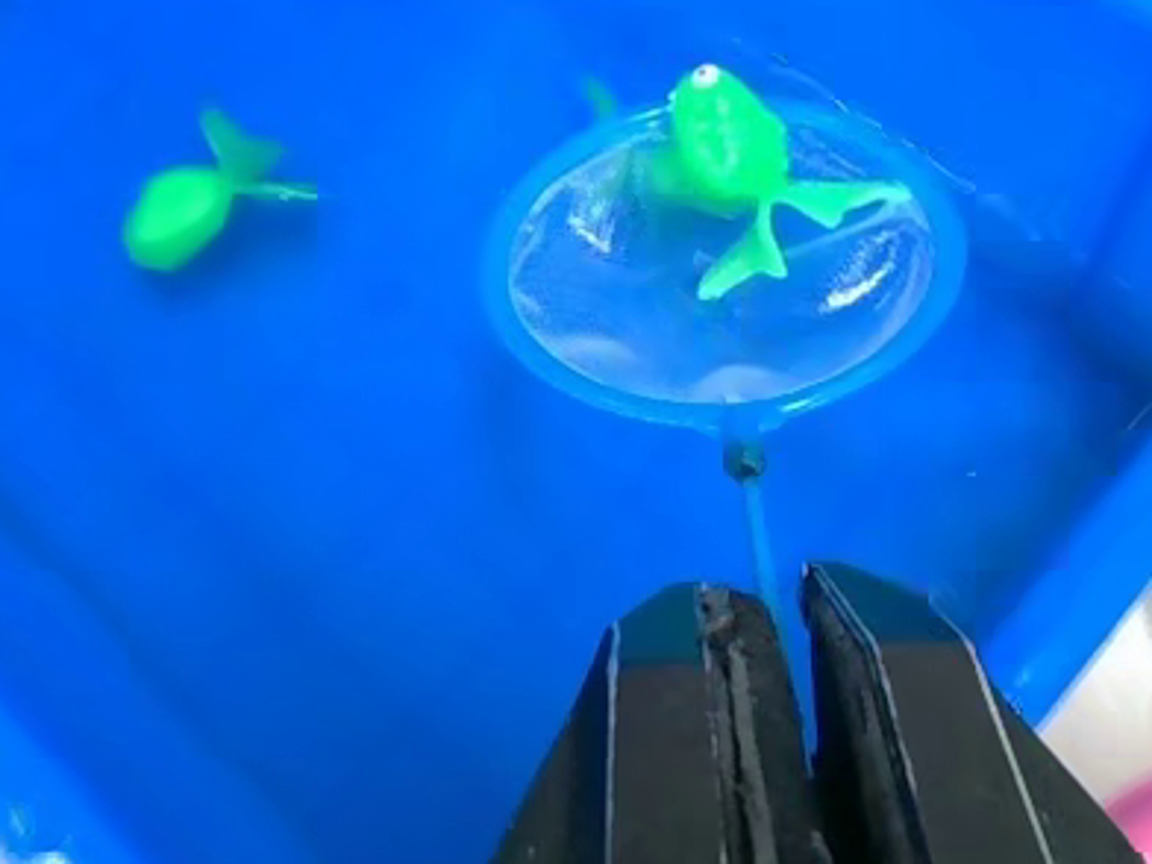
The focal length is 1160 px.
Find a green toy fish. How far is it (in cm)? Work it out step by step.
Pixel: (186, 201)
Opposite edges: (124, 224), (275, 147)
Span in pixels = sqrt((275 - 124)**2 + (224 - 147)**2) = 169 px
Real span ~ 3.3 cm
Depth = focal length * real span / span in pixels = 1160 * 3.3 / 169 = 22.7 cm
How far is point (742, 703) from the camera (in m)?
0.072
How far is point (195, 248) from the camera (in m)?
0.222
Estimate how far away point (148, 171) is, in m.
0.234
